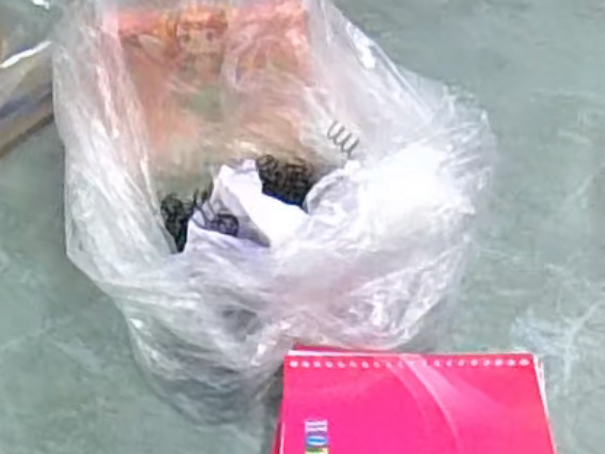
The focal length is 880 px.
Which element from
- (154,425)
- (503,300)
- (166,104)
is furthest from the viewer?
(166,104)

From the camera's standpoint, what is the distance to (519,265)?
0.565 m

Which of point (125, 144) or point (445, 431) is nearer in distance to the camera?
point (445, 431)

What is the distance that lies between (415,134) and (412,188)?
47mm

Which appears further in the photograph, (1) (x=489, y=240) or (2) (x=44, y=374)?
(1) (x=489, y=240)

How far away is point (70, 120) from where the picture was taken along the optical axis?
55.2 cm

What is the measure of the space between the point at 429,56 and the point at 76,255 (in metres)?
0.384

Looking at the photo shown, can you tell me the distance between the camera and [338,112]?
1.913ft

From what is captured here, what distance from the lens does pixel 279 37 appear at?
0.582 metres

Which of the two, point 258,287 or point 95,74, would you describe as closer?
point 258,287

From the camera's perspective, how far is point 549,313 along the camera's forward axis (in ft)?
1.753

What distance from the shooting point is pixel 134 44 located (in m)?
0.613

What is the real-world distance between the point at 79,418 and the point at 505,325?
255 millimetres

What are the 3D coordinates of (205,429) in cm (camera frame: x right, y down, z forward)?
(-5.4, 11.3, 48.2)

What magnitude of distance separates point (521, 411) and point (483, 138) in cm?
16.3

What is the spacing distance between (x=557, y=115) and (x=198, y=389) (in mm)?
373

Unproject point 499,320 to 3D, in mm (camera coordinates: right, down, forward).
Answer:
(118, 56, 531)

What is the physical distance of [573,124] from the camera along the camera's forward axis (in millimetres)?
678

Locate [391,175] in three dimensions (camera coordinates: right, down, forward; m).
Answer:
(0.049, -0.028, 0.484)

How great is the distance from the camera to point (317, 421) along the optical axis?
440mm

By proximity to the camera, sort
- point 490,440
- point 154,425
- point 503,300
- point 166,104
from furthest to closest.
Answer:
1. point 166,104
2. point 503,300
3. point 154,425
4. point 490,440

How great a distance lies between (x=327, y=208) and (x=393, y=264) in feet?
0.154

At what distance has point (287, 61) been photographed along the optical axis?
0.583 m
